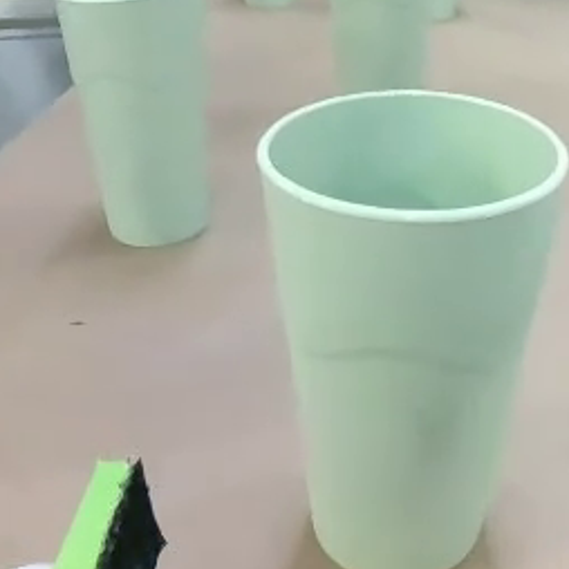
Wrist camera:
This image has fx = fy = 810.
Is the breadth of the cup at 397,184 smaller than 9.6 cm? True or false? true
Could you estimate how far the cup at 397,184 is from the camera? 27.6 cm
